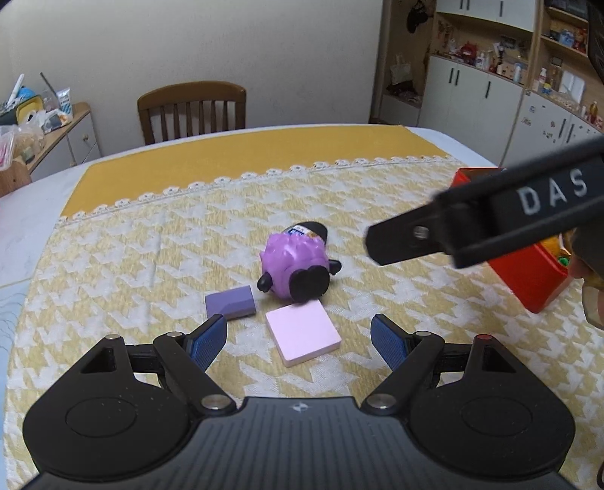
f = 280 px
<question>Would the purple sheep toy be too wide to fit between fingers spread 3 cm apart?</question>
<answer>yes</answer>
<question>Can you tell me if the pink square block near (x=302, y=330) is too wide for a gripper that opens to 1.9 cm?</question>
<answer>yes</answer>
